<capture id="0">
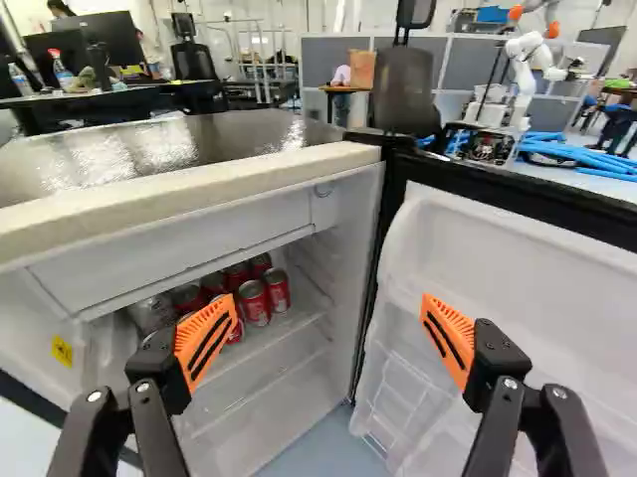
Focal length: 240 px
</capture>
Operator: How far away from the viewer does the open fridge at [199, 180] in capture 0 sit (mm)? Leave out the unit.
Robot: 201
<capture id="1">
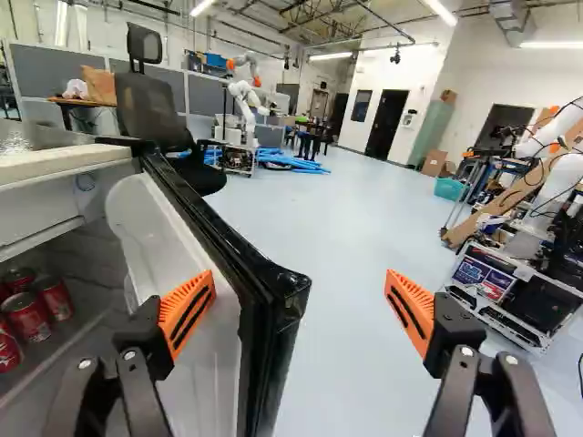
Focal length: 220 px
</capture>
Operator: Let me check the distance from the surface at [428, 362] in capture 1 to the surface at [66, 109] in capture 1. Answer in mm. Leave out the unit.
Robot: 3512
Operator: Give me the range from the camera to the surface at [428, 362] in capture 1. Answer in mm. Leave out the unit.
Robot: 120
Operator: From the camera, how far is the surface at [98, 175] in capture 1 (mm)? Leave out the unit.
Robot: 437
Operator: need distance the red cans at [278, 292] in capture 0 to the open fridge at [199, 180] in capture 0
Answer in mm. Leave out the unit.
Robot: 368
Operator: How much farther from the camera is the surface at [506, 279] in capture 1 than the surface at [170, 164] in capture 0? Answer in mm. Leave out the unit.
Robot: 955
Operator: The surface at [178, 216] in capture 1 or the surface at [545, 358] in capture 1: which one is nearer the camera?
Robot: surface at [178, 216] in capture 1
